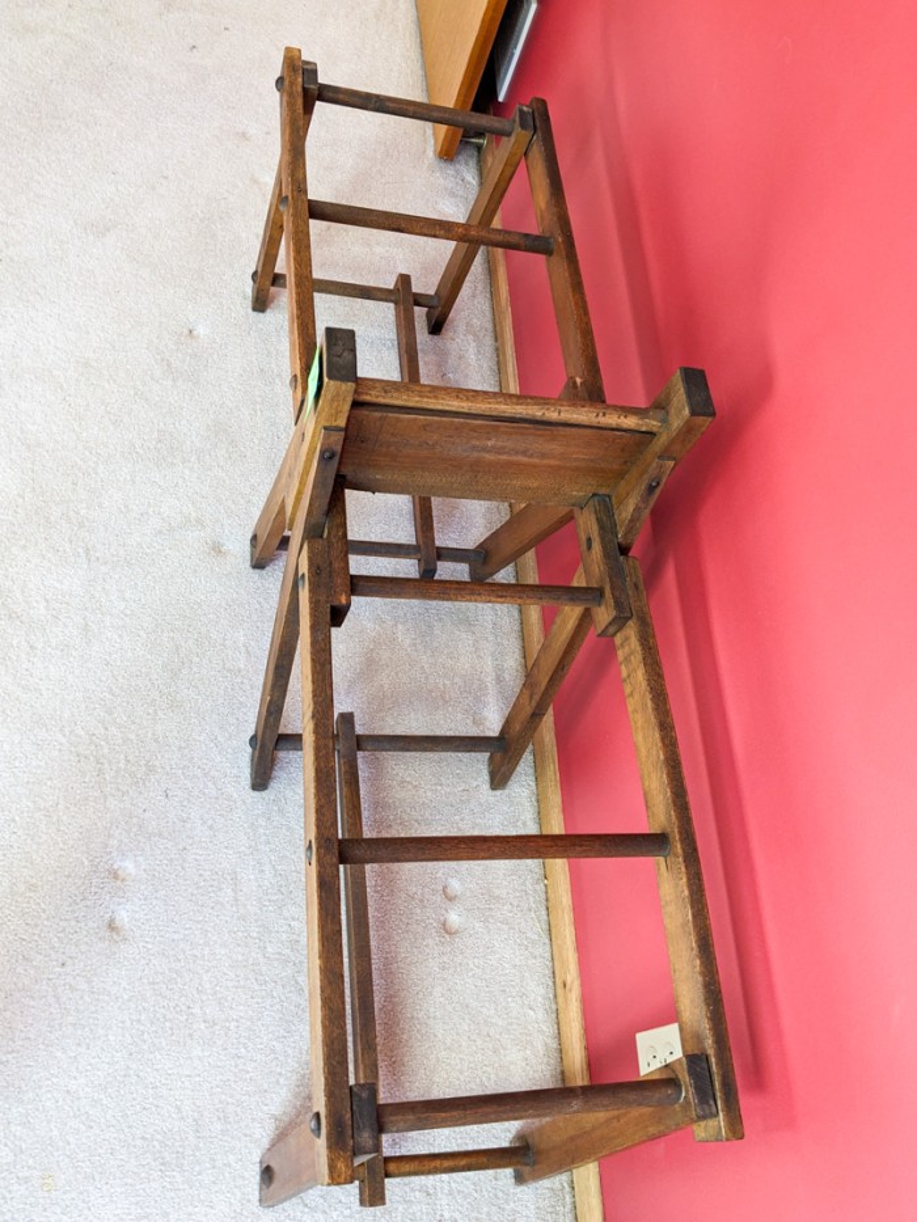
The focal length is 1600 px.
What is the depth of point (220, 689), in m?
2.43
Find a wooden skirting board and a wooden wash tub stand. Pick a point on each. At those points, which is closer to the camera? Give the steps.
Wooden skirting board: pixel (544, 782), depth ~ 250.9 cm
Wooden wash tub stand: pixel (598, 597), depth ~ 200.2 cm
Compare the depths: 200.2 < 250.9
Answer: wooden wash tub stand
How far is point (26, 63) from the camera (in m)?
2.87
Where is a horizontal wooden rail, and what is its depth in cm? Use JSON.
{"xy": [498, 848], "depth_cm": 185.5}
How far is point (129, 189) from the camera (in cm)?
279.9
